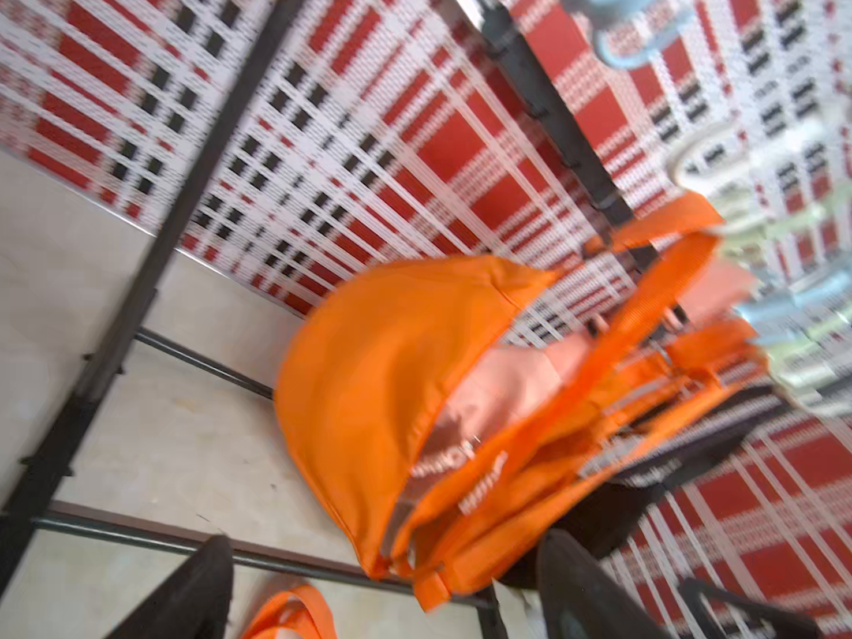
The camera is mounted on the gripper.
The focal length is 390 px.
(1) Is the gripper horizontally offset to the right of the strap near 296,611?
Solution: Yes
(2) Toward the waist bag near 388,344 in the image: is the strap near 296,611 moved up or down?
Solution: up
